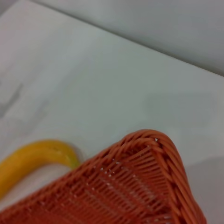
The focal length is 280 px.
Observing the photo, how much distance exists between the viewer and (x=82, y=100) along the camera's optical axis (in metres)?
0.502

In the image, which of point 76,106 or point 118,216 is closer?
point 118,216

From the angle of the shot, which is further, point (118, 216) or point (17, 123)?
point (17, 123)

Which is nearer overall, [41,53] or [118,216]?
[118,216]

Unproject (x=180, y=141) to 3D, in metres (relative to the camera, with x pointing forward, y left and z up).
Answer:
(0.397, -0.097, -0.042)

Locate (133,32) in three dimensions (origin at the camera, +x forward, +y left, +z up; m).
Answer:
(0.518, -0.039, 0.146)

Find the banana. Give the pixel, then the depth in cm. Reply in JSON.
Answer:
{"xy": [20, 168], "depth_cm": 43.0}

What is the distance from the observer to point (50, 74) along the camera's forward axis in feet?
1.855

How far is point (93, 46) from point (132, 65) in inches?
4.29

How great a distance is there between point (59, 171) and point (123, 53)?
24.5 centimetres

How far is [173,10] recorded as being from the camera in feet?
1.333

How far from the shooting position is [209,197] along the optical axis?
0.343 metres

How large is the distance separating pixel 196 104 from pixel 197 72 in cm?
5.8

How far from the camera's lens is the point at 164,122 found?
42.2cm

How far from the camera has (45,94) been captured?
54.0cm

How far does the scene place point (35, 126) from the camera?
1.663ft

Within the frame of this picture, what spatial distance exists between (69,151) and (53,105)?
13.3cm

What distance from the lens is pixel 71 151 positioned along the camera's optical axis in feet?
1.369
